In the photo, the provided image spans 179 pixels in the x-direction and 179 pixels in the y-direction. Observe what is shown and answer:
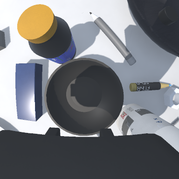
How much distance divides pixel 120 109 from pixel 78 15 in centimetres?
17.4

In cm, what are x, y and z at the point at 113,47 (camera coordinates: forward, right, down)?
(19.7, 4.2, -7.2)

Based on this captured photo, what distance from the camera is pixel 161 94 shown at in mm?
211

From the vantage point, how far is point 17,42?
0.188 metres

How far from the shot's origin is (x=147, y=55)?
0.200 meters

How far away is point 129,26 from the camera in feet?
0.632

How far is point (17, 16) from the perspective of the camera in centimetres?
18.0

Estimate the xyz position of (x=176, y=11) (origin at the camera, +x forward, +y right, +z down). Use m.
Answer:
(0.181, 0.198, -0.177)

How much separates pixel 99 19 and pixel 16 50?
0.524ft

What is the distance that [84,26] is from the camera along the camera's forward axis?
190 millimetres

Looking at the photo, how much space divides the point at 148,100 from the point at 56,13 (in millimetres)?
236

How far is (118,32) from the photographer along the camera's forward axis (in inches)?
7.62

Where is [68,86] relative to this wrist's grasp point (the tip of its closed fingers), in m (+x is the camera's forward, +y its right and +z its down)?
(0.074, -0.024, -0.051)

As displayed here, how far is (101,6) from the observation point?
186mm

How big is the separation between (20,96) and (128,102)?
183 mm

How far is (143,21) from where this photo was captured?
12.9 cm

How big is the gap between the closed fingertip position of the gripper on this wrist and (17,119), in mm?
156

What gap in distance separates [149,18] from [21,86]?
0.261 metres

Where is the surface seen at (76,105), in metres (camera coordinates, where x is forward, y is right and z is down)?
(0.202, -0.022, 0.026)

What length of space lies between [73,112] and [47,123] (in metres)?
0.056
